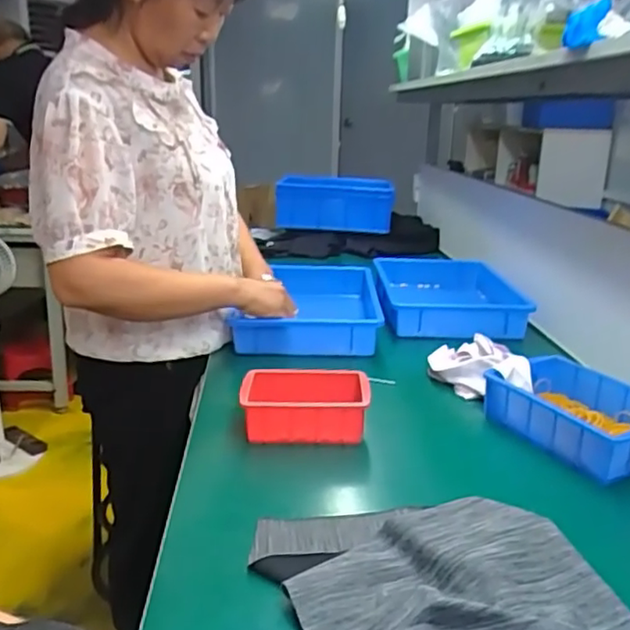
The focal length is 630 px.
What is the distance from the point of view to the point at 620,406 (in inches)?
30.10

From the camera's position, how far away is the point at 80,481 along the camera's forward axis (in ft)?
6.18

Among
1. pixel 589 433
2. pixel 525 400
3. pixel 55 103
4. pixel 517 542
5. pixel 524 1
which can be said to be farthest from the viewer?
pixel 524 1

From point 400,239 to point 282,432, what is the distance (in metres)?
1.15

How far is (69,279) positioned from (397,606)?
578mm

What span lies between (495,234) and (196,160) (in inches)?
36.66

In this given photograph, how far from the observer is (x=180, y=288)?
2.874 feet

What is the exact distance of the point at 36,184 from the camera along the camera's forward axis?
82.6 centimetres

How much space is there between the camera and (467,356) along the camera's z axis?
89.7 centimetres

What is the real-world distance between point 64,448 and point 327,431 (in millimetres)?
1725

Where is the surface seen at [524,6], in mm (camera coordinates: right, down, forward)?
(391, -576, 1177)

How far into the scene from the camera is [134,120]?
87.0 centimetres

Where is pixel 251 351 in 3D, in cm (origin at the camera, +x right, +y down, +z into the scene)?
(-9.9, 5.6, 97.8)

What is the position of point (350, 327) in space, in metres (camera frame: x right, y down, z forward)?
(0.054, 0.020, 0.963)

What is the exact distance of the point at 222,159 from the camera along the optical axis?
1.04 m

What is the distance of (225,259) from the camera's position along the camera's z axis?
3.264ft

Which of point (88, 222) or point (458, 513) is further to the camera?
point (88, 222)

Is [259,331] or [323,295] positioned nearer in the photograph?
[259,331]

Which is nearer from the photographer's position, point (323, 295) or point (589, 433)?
point (589, 433)

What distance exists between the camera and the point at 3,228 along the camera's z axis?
7.292 ft

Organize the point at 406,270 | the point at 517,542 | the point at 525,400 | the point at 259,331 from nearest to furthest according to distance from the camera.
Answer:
the point at 517,542
the point at 525,400
the point at 259,331
the point at 406,270

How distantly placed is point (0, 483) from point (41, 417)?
563mm

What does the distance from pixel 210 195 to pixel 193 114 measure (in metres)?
0.15
